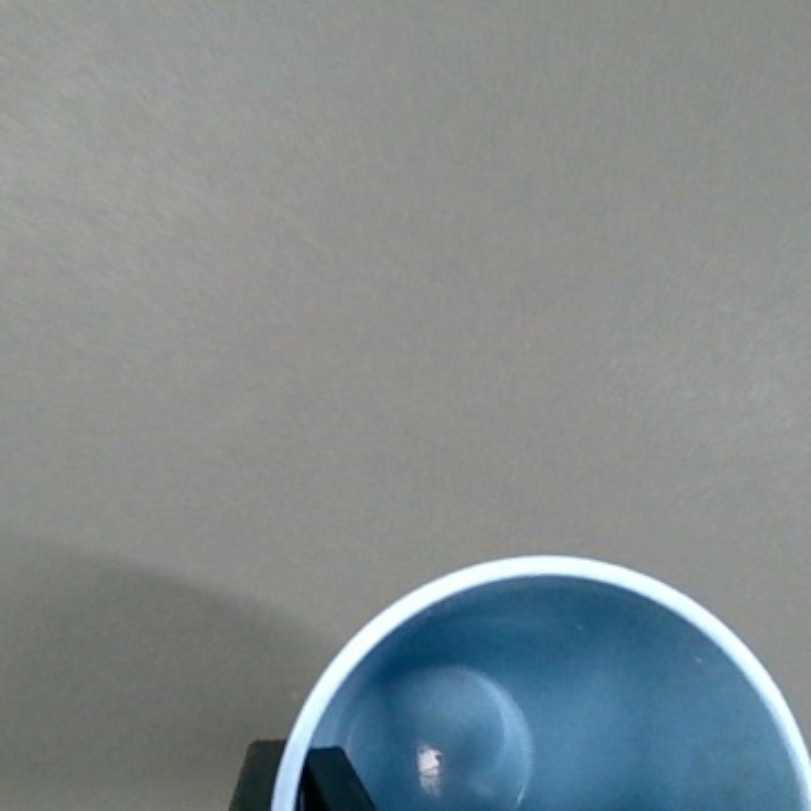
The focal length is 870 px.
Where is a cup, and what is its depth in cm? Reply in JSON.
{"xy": [581, 742], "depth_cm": 19.2}
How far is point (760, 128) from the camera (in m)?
0.28
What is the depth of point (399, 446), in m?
0.28
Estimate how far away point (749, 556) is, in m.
0.29
